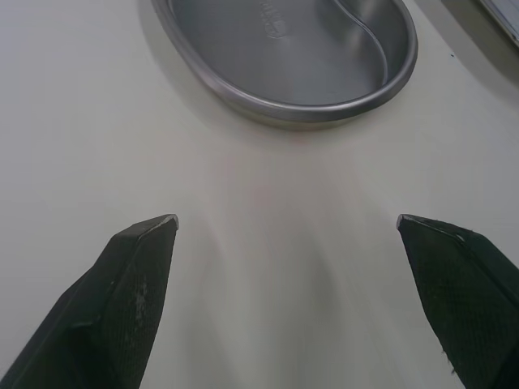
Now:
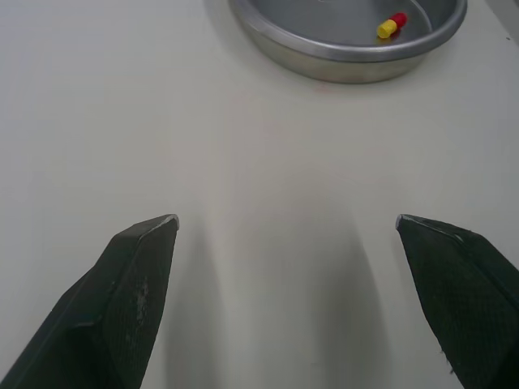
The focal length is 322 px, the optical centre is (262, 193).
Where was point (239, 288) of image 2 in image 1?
[274, 378]
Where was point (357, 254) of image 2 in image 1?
[370, 316]
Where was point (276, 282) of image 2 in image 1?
[306, 362]
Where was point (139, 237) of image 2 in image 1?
on the gripper
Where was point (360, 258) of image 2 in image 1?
[374, 319]
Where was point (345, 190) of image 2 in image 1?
[347, 254]
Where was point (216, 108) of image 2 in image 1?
[205, 192]
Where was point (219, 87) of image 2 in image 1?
[201, 168]
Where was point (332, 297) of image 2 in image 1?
[357, 364]
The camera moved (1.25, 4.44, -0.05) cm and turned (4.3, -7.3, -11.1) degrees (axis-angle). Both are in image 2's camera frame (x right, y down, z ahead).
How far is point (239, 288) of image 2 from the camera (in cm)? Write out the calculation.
Match in image 1: (274, 378)
Lens distortion: small
Without the rotation = (274, 378) rotated by (-4.3, 7.3, 11.1) degrees = (276, 416)
Shift in y = 416 - 288 = 128 px
Pixels from centre = 416 - 193 = 223 px
Depth = (focal length × move down - pixels from centre × move ahead) / shift = (322 × 4.44 - 223 × (-0.05)) / 128 = (1429.68 - (-11.15)) / 128 = 1440.83 / 128 = 11.3 cm
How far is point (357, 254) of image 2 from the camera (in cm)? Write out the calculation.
Match in image 1: (370, 316)
Lens distortion: small
Without the rotation = (370, 316) rotated by (-4.3, 7.3, 11.1) degrees = (391, 376)
Shift in y = 376 - 254 = 122 px
Pixels from centre = 376 - 193 = 183 px
Depth = (focal length × move down - pixels from centre × move ahead) / shift = (322 × 4.44 - 183 × (-0.05)) / 122 = (1429.68 - (-9.15)) / 122 = 1438.83 / 122 = 11.8 cm
